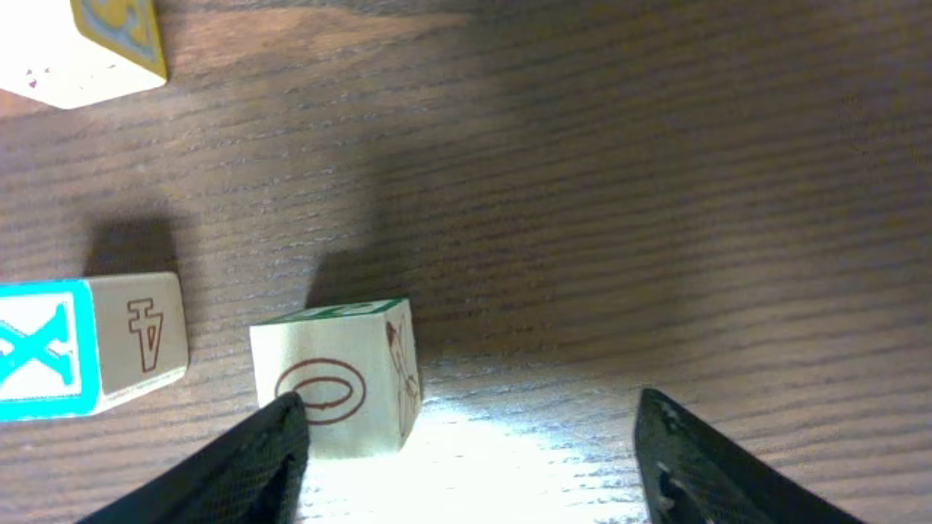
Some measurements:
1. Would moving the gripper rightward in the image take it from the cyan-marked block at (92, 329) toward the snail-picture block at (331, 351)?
yes
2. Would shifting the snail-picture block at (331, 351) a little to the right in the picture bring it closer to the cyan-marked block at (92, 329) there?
no
